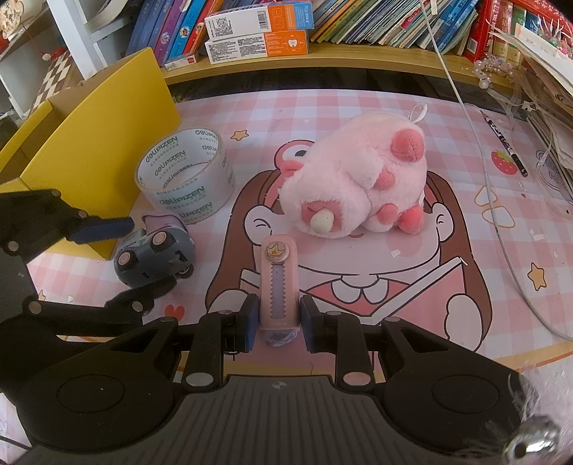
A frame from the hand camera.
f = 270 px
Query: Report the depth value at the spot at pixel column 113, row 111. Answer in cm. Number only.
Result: 19.8
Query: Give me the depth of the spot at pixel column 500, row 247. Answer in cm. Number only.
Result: 16.3
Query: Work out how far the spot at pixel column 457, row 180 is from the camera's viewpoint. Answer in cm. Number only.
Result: 20.5
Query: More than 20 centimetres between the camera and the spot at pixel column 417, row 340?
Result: No
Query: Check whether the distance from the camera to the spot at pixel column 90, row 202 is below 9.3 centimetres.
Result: No
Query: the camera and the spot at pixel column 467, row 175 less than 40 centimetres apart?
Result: Yes
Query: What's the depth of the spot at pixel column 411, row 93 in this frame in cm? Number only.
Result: 39.9
